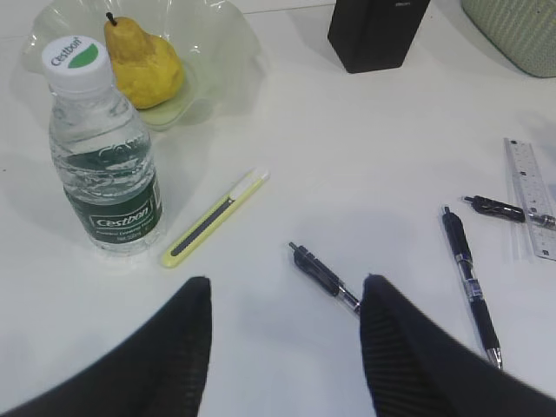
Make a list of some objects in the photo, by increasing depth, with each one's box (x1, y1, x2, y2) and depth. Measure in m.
- clear plastic water bottle: [43, 36, 162, 255]; 0.254 m
- black pen: [289, 242, 361, 315]; 0.358 m
- yellow utility knife: [162, 168, 269, 268]; 0.379 m
- black pen: [442, 206, 502, 369]; 0.395 m
- yellow pear: [104, 13, 185, 109]; 0.398 m
- black pen: [463, 195, 556, 230]; 0.414 m
- clear plastic ruler: [505, 138, 556, 261]; 0.438 m
- black box: [328, 0, 430, 73]; 0.471 m
- clear bowl: [21, 0, 261, 130]; 0.482 m
- green woven basket: [461, 0, 556, 77]; 0.524 m

